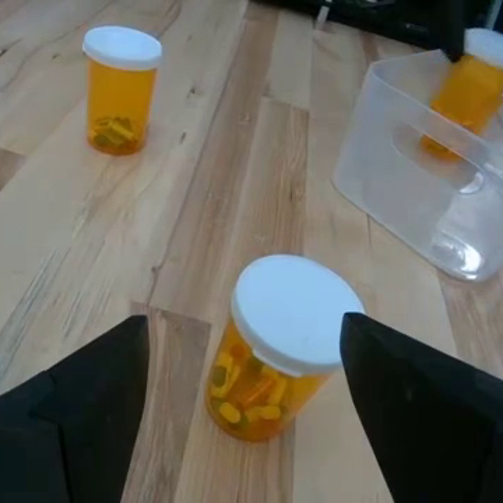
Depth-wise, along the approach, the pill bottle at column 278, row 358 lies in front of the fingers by 26 mm.
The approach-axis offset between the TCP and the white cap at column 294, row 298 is 45 mm.
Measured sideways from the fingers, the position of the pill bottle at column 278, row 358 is 12 mm right.
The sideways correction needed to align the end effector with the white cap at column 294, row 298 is 19 mm right.
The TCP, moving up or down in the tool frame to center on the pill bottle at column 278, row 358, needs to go 23 mm down.
